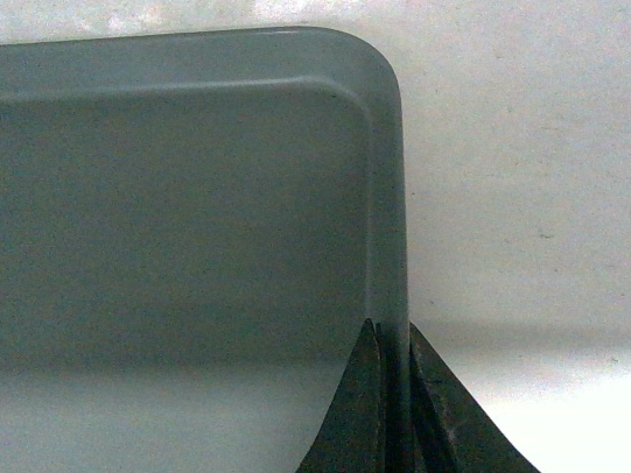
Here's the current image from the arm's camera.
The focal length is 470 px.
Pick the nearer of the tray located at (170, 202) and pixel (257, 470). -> pixel (257, 470)
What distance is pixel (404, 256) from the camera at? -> 109 millimeters
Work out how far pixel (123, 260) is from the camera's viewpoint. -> 134 millimeters
